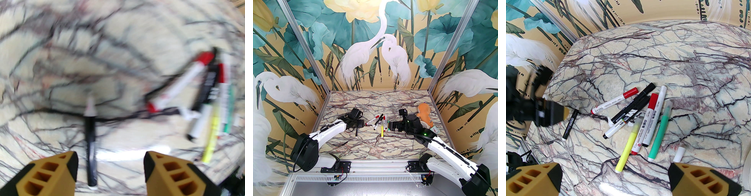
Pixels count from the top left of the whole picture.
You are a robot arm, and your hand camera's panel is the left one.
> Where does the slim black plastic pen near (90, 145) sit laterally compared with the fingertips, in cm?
left by 1.7 cm
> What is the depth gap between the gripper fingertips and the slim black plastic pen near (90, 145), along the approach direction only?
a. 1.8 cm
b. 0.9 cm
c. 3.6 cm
c.
